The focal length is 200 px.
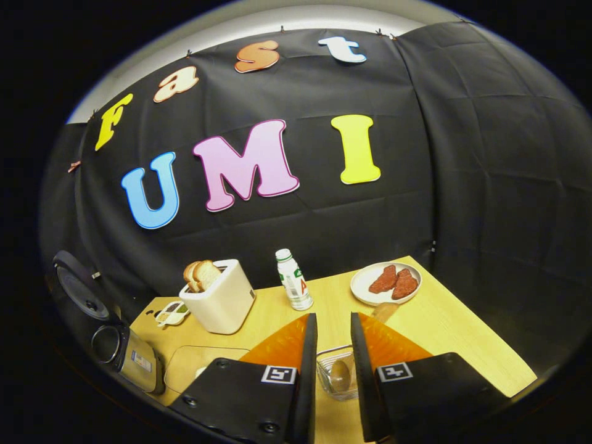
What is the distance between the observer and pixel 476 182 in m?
0.517

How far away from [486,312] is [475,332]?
618mm

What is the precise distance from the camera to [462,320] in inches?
10.22

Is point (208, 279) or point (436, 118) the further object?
point (436, 118)

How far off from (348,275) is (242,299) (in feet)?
1.216

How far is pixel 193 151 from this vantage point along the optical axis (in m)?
0.672

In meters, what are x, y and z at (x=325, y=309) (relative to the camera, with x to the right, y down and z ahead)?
(0.075, 0.277, 0.499)

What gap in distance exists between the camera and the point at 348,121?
0.674 meters

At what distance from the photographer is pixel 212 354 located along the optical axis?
0.374 meters

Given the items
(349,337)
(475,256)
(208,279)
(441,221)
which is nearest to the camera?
(349,337)

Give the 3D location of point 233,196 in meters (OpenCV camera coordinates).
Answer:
(-0.241, -0.110, 0.722)

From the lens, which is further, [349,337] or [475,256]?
[475,256]

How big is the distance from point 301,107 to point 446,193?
0.738 meters

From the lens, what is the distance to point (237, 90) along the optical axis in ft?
2.052

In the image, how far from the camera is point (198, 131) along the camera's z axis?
65.4 cm

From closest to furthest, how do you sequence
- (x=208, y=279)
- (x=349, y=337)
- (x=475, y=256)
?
(x=349, y=337) → (x=208, y=279) → (x=475, y=256)

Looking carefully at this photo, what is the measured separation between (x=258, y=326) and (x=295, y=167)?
615 millimetres

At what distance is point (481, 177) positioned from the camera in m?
0.491

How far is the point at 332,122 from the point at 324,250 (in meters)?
0.586

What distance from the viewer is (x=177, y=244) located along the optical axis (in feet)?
2.432

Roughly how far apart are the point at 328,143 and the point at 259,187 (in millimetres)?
324

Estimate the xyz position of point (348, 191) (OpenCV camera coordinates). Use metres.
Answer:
(0.199, -0.136, 0.736)

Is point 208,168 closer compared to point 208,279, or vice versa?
point 208,279
